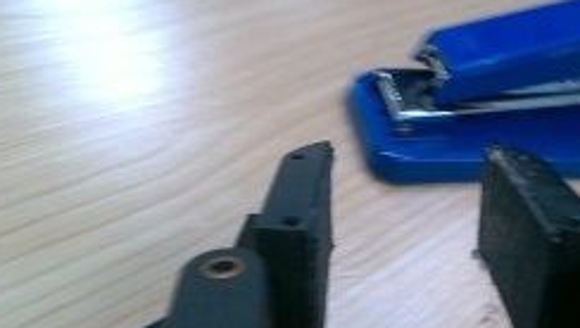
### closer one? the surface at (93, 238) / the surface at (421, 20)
The surface at (93, 238) is nearer.

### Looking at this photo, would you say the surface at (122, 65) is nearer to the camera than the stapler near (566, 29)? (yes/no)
No

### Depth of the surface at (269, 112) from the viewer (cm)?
Roughly 18.9 centimeters.

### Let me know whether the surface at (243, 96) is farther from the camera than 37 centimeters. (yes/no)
No

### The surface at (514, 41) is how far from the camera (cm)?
Estimated at 15.6 centimeters.

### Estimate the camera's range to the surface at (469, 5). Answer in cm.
25.9 centimeters, roughly.

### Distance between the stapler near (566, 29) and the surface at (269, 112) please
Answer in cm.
I'd say 10.3 centimeters.

